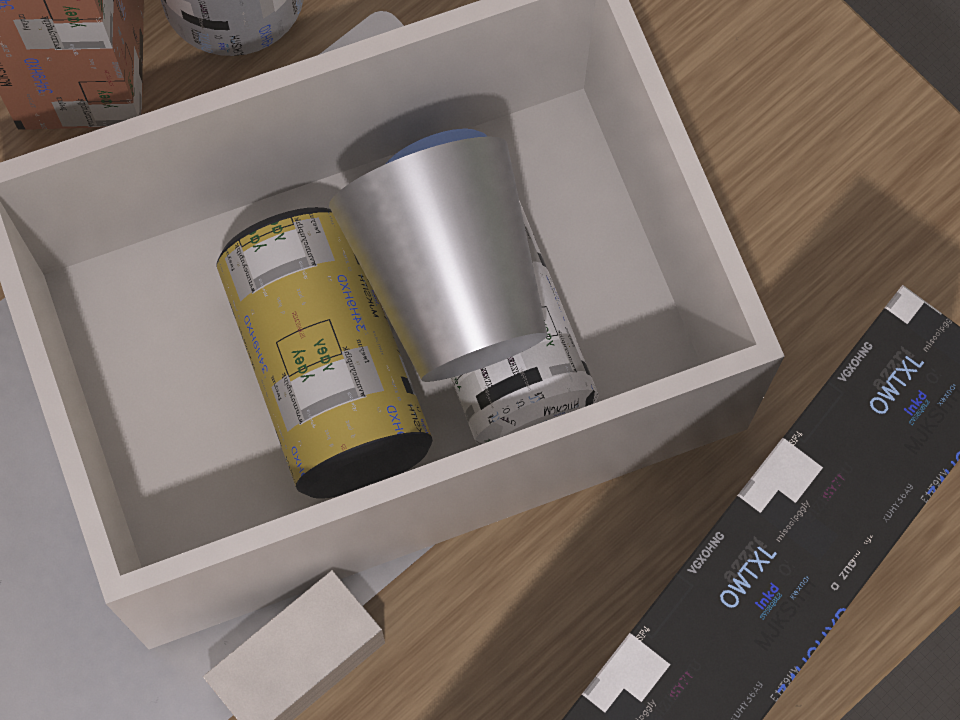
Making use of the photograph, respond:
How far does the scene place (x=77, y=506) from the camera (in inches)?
33.52

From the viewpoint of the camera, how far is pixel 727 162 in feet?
3.370

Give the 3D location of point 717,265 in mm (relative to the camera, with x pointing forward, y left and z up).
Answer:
(893, -103, 41)

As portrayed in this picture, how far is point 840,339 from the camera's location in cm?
100.1

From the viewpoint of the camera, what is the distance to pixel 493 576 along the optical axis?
0.966 metres

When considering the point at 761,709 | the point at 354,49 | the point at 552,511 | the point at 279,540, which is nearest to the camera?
the point at 761,709

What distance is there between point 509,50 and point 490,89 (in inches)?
1.49

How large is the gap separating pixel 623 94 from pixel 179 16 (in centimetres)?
22.5

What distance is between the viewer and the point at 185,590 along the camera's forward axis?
870 millimetres

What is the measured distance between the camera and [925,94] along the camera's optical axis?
1.039m

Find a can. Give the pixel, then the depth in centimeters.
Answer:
(322,354), 92.4 centimeters

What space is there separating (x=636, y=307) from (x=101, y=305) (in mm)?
259

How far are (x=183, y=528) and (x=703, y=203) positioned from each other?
0.288 m

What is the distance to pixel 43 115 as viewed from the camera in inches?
39.88

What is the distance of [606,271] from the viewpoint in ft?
3.303

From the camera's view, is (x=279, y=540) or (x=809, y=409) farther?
(x=279, y=540)

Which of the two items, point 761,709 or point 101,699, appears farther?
point 101,699

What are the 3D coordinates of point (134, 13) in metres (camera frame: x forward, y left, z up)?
(1.016, 0.170, 0.170)
